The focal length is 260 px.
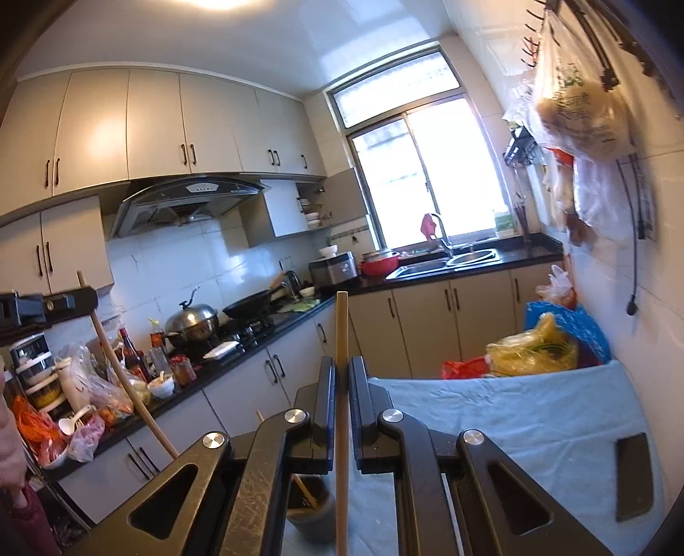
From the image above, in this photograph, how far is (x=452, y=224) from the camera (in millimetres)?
1869

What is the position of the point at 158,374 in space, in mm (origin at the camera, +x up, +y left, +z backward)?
(-351, 798, -940)

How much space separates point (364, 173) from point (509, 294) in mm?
1573

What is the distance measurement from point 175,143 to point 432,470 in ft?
5.09

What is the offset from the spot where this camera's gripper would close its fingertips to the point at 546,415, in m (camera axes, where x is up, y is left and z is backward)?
(-0.193, -0.402, -0.215)

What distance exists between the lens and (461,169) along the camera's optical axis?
5.518 feet

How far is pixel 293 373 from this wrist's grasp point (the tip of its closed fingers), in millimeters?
1284

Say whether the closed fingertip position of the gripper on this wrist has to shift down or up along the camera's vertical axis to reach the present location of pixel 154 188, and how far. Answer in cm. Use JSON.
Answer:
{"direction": "up", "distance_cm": 50.1}

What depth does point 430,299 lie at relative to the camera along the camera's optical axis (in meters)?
1.50

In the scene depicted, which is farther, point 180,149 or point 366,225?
point 366,225

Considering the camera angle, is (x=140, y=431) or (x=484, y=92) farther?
(x=484, y=92)

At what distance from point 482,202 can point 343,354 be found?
6.727ft

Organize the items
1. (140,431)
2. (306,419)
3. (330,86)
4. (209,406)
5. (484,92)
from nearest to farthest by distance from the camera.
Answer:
(306,419), (140,431), (209,406), (484,92), (330,86)

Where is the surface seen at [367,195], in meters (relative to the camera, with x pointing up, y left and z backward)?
(0.859, -0.263, -2.130)

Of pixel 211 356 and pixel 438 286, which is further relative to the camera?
pixel 438 286

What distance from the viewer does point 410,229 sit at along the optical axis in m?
2.10

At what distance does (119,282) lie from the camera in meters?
1.05

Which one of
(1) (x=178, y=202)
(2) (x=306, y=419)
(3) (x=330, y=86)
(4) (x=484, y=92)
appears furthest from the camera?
(3) (x=330, y=86)

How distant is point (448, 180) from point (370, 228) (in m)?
0.77

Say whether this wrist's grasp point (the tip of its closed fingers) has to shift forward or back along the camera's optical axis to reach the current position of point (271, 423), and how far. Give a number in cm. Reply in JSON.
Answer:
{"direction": "back", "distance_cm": 5.5}

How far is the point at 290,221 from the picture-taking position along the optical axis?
1839 millimetres

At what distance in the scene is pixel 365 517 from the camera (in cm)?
29.9

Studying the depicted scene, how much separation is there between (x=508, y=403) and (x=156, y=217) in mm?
1666

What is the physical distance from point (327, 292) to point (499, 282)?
1.13 meters

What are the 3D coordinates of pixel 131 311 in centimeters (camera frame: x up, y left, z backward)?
(-8.4, 111.0, -109.6)

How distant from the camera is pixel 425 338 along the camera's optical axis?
1602 mm

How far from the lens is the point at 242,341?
1230 mm
